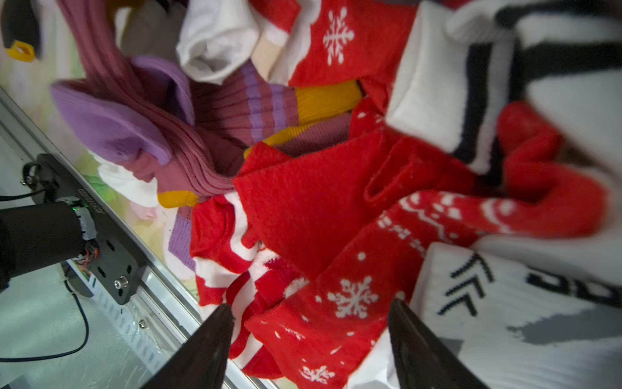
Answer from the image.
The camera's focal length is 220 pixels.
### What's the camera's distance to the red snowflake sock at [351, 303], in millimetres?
It's roughly 100 mm from the lens.

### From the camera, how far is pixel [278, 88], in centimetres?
Around 15.1 cm.

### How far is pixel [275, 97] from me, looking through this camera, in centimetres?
15.2 cm.

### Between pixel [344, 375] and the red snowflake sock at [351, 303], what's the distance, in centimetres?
Somewhere around 6.3 cm.

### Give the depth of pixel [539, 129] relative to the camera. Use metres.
The camera is 0.062 m from pixel [539, 129].

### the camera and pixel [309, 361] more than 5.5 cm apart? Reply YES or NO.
YES

